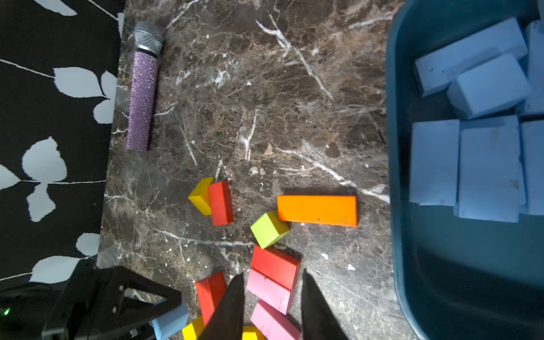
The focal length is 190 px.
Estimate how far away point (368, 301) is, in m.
0.194
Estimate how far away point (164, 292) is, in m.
0.220
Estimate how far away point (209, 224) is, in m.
0.314
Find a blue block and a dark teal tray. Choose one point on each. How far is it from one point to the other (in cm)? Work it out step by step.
Blue block: at (435, 136), depth ~ 14.6 cm
Dark teal tray: at (469, 266), depth ~ 15.5 cm
Difference in the image plane ~ 10.4 cm
Depth difference = 15.5 - 14.6 = 0.9 cm
Straight-line distance = sqrt(difference in the image plane**2 + depth difference**2) = sqrt(10.4**2 + 0.9**2) = 10.4 cm
